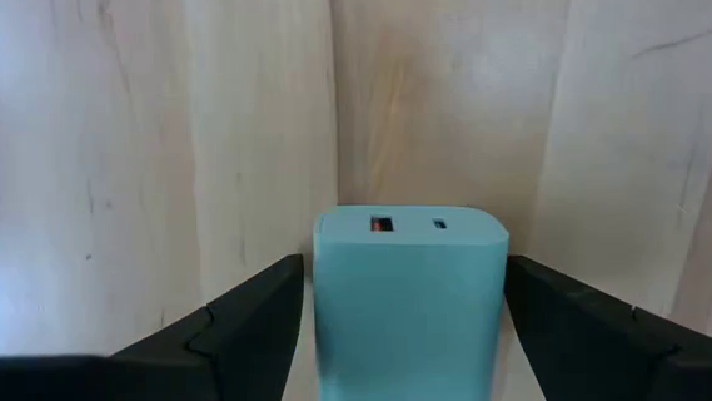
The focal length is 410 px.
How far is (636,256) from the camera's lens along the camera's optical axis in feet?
0.349

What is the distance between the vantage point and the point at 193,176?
4.24 inches

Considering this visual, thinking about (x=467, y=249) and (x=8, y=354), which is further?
(x=8, y=354)

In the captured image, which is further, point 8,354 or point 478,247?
point 8,354

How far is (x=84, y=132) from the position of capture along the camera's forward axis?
106 millimetres

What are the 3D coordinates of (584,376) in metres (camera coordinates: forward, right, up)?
(0.072, 0.042, -0.032)

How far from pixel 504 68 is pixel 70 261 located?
128mm

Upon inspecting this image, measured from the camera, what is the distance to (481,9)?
3.63 inches

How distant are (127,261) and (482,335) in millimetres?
97

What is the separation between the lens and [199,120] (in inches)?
4.07

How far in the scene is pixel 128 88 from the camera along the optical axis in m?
0.102

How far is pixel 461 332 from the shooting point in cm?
8.7

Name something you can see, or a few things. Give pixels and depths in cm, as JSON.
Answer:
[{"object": "mint-green cube", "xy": [407, 310], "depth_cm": 8.6}]

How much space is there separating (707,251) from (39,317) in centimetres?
19.1

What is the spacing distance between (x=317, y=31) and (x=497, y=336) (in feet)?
0.269

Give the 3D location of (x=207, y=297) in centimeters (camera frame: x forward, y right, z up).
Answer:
(11.8, -4.3, -2.8)

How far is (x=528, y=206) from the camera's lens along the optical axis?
0.104 m
